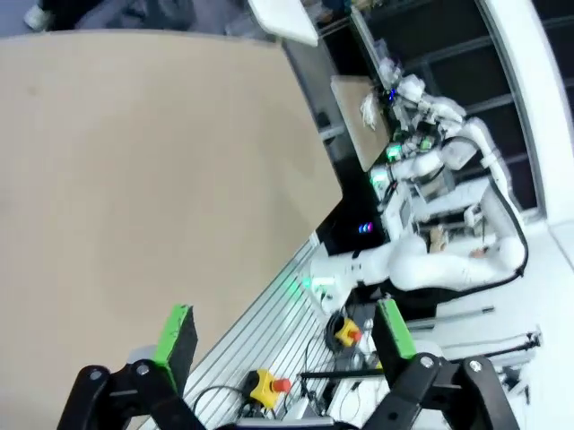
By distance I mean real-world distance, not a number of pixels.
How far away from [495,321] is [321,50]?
3.966 meters

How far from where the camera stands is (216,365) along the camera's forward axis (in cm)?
69.6

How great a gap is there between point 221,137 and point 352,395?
1009 millimetres

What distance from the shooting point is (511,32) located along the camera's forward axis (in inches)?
109.83

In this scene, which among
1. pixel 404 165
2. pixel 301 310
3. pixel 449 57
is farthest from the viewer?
pixel 449 57

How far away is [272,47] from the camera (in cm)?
100.9

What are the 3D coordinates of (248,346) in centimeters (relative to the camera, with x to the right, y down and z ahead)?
(-9.7, 32.9, 80.2)

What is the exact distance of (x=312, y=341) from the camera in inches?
41.69

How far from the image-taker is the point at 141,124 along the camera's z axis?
504mm

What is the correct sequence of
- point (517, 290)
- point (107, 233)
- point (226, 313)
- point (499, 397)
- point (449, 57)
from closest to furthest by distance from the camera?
point (499, 397) < point (107, 233) < point (226, 313) < point (517, 290) < point (449, 57)

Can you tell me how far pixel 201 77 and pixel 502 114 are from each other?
424.3 cm

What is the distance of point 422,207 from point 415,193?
16.6cm

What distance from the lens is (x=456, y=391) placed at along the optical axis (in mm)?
107

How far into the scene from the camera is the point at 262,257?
0.706 metres

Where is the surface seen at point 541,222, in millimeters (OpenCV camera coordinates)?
(3511, 33, 3503)

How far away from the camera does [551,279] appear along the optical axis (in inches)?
98.86

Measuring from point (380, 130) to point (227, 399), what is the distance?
240.5 centimetres

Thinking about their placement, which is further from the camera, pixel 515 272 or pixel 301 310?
pixel 301 310

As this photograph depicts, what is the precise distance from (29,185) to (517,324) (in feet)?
10.576

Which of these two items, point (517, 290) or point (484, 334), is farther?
point (517, 290)

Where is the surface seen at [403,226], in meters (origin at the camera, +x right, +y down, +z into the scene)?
(0.891, 0.045, 2.371)

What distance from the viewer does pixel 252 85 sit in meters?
0.843

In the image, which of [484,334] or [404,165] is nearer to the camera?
[404,165]
